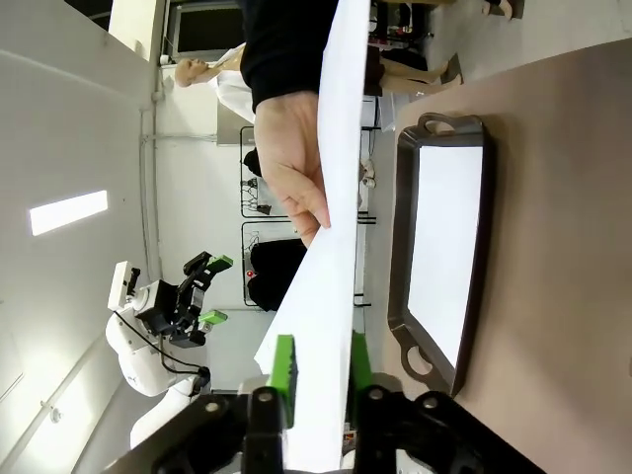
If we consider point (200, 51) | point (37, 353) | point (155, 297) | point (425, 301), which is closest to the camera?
point (155, 297)

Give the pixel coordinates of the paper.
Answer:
(331,248)

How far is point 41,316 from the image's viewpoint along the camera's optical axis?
1.81 m

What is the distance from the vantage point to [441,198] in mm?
509

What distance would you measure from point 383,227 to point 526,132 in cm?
354.0

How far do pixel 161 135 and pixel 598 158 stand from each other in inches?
178.48

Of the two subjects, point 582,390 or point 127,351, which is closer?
point 582,390

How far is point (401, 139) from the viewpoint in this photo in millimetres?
609

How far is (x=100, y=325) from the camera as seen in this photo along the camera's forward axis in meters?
2.67

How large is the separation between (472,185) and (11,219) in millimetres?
2276

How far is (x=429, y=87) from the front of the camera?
218.1 centimetres

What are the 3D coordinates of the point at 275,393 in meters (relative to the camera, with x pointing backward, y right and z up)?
(-0.103, -0.013, -0.045)

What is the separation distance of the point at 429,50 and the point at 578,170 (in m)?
2.66

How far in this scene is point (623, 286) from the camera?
0.20 metres

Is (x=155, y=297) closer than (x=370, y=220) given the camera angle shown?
Yes

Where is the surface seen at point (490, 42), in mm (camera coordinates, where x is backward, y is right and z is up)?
(-1591, 961, 1138)

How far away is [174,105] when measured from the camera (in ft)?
12.96

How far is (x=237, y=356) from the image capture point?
466.5 cm
